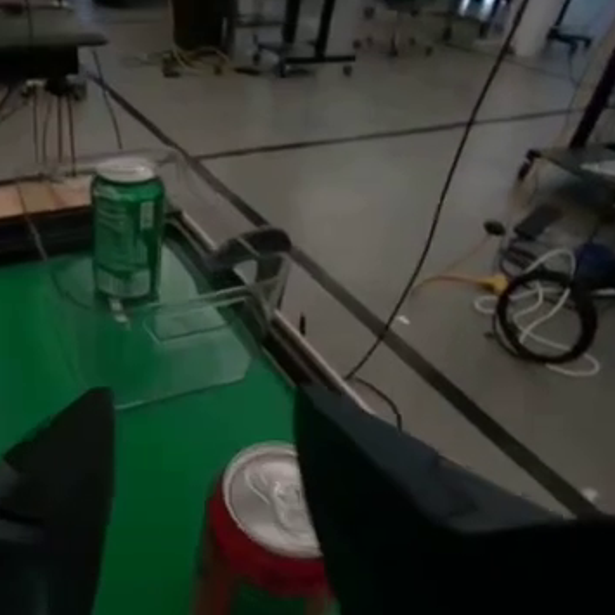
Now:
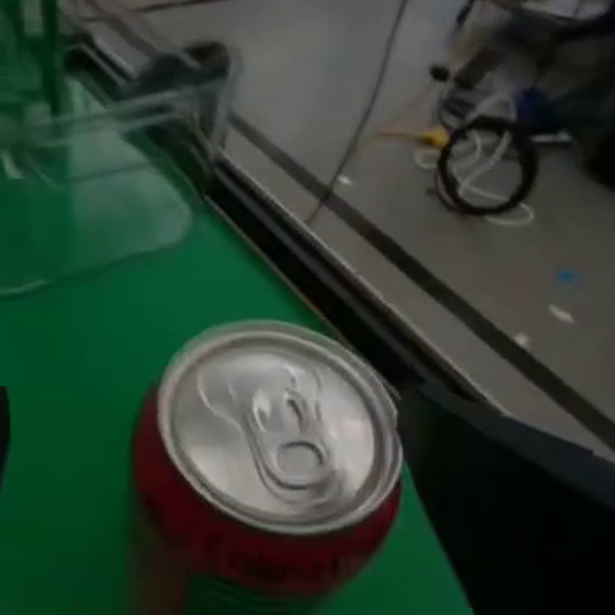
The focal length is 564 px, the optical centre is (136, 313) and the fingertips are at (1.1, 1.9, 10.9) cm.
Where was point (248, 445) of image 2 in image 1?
[270, 509]
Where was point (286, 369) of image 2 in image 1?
[295, 472]
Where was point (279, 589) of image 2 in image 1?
[283, 593]
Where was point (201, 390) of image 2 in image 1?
[247, 478]
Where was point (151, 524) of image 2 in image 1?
[215, 557]
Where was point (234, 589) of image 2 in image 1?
[259, 593]
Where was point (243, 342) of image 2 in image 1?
[272, 454]
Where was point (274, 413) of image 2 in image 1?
[286, 494]
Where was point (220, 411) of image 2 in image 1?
[257, 490]
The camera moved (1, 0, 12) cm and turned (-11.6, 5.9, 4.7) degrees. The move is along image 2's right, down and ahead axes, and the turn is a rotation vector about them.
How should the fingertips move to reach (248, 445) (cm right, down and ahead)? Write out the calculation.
Match in image 1: (270, 509)
Lens distortion: small
With the camera's turn undone = (270, 509) rotated by (11.6, -5.9, -4.7) degrees = (215, 377)
Parallax in y = 377 - 445 = -68 px
Pixels from centre = 377 - 313 = 64 px
Depth = (focal length × move down - pixels from centre × move ahead) / parallax = (564 × 0 - 64 × 12) / (-68) = (0 - 768) / (-68) = -768 / (-68) = 11.3 cm
Right of the camera = (x - centre x) × depth / focal length = (248 - 136) × 11.3 / 564 = 2.2 cm
Down from the camera = (y - centre y) × depth / focal length = (445 - 313) × 11.3 / 564 = 2.6 cm
From the fingertips = (right, down, depth) - fingertips = (2.2, 2.6, 11.3) - (1.1, 1.9, 10.9) = (1.1, 0.7, 0.4) cm
Between the fingers? yes
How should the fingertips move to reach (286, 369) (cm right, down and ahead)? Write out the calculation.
Match in image 1: (295, 472)
Lens distortion: small
With the camera's turn undone = (295, 472) rotated by (11.6, -5.9, -4.7) degrees = (237, 341)
Parallax in x = 237 - 286 = -49 px
Pixels from centre = 237 - 136 = 101 px
Depth = (focal length × move right - pixels from centre × move ahead) / parallax = (564 × 1 - 101 × 12) / (-49) = (564 - 1212) / (-49) = -648 / (-49) = 13.2 cm
Right of the camera = (x - centre x) × depth / focal length = (286 - 136) × 13.2 / 564 = 3.5 cm
Down from the camera = (y - centre y) × depth / focal length = (369 - 313) × 13.2 / 564 = 1.3 cm
From the fingertips = (right, down, depth) - fingertips = (3.5, 1.3, 13.2) - (1.1, 1.9, 10.9) = (2.4, -0.6, 2.3) cm
Between the fingers? no
